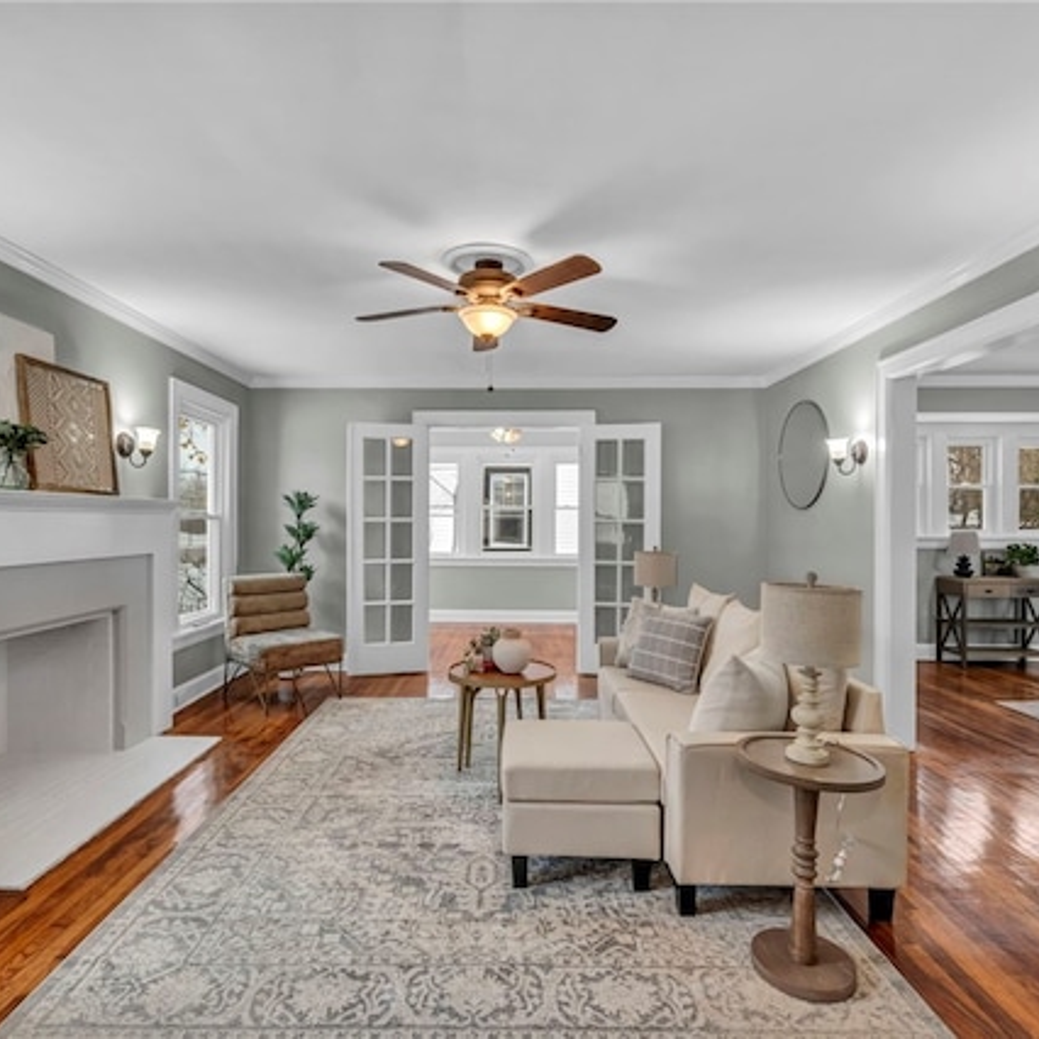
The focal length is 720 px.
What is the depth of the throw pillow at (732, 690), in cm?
252.0
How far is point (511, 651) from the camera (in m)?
3.56
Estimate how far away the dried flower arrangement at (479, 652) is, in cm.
369.3
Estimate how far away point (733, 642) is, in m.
3.51
